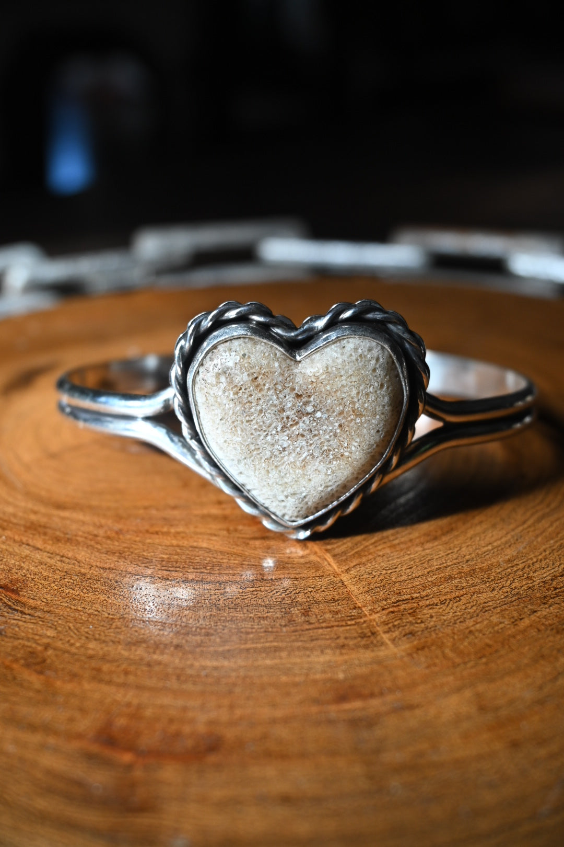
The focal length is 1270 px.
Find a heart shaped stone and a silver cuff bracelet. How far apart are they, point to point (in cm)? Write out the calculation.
Heart shaped stone: pixel (298, 418), depth ~ 14.9 cm
Silver cuff bracelet: pixel (300, 405), depth ~ 14.8 cm
Difference across the image ~ 0.1 cm
Depth difference = 14.9 - 14.8 = 0.1 cm
Straight-line distance = sqrt(difference across the image**2 + depth difference**2) = sqrt(0.1**2 + 0.1**2) = 0.1 cm
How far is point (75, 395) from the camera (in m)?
0.18
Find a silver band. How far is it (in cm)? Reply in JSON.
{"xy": [439, 425], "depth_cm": 16.2}
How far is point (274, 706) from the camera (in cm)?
13.0
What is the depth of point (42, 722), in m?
0.13
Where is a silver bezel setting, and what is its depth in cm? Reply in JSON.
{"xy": [293, 345], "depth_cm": 14.8}
